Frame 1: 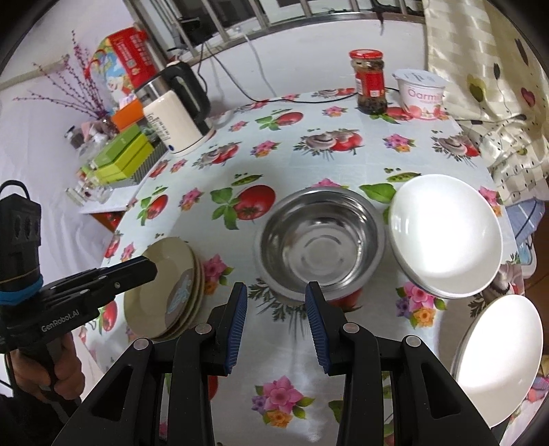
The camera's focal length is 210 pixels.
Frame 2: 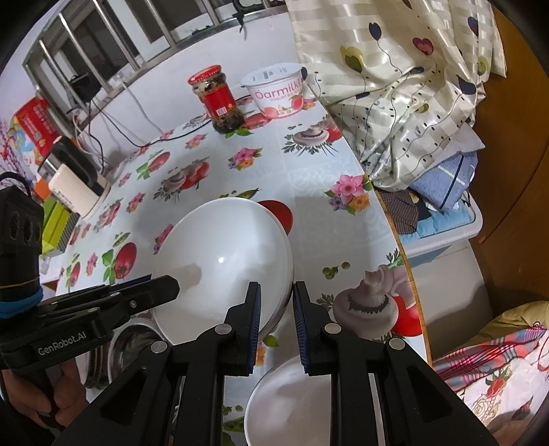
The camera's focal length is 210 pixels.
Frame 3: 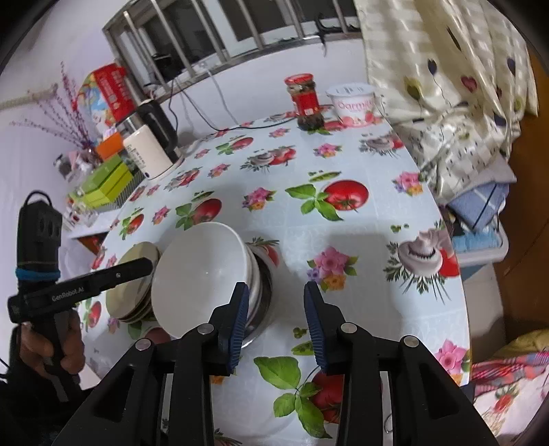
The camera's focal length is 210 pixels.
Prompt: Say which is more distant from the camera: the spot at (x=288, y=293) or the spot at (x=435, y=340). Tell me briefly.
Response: The spot at (x=288, y=293) is more distant.

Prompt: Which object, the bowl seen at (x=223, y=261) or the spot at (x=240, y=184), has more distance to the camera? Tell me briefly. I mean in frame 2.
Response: The spot at (x=240, y=184) is further.

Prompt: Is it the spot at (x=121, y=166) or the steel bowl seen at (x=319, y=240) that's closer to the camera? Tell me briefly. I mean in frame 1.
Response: That's the steel bowl seen at (x=319, y=240).

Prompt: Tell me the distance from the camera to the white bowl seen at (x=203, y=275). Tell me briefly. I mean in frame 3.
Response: It's about 7.4 inches away.

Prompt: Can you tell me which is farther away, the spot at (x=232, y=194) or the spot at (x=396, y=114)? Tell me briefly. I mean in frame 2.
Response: The spot at (x=396, y=114) is the more distant one.

